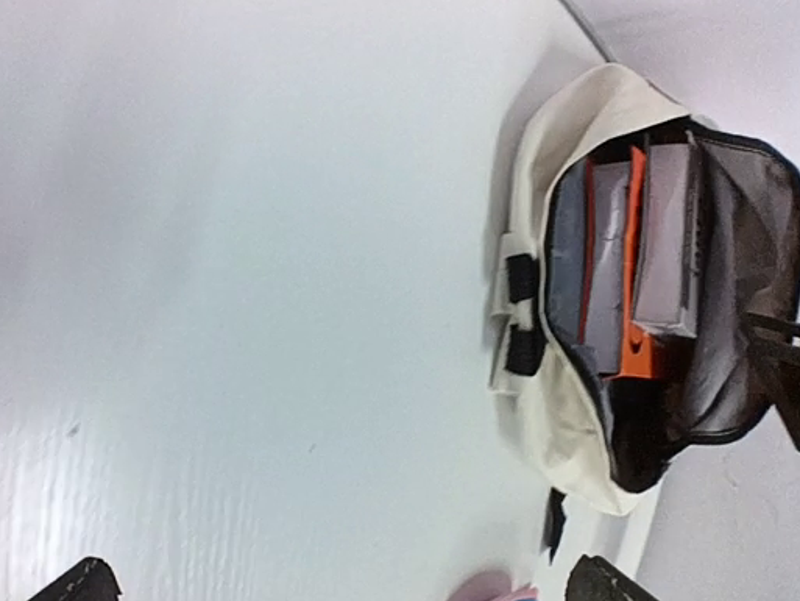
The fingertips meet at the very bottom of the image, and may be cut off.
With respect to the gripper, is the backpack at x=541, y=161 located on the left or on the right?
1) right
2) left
1) right
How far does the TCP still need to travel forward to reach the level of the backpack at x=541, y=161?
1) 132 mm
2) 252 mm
2) 252 mm
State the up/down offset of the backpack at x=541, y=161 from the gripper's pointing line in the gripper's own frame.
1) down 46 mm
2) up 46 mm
2) up 46 mm
